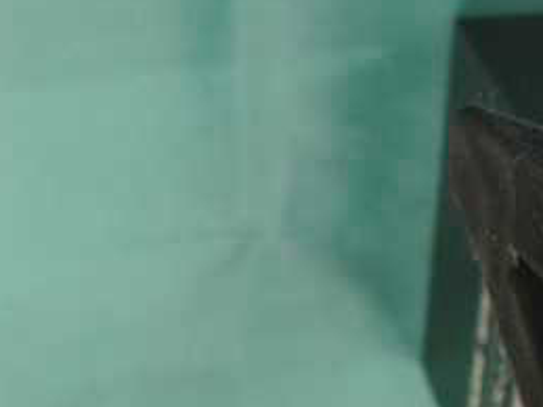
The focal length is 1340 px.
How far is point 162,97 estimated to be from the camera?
1.391ft

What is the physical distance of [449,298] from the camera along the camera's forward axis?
1.501ft

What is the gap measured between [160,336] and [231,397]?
0.130 feet

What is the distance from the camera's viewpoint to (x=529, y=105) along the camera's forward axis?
0.382 m

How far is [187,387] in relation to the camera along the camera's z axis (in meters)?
0.488

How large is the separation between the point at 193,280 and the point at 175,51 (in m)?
0.088

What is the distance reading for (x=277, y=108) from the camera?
0.434m

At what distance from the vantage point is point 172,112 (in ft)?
1.401

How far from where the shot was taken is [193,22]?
41.2 cm

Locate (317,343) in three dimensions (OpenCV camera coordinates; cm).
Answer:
(1.6, 5.0, 48.8)

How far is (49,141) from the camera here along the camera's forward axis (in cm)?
42.4

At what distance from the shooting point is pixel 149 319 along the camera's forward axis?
0.469m

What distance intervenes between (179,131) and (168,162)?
1.2 cm

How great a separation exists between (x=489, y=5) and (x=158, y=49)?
10.8 cm

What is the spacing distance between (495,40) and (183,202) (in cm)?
11.5

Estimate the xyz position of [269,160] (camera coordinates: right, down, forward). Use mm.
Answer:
(-1, -14, 444)

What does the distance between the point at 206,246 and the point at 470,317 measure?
91 mm

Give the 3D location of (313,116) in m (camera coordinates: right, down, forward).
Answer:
(0.014, -0.028, 0.438)
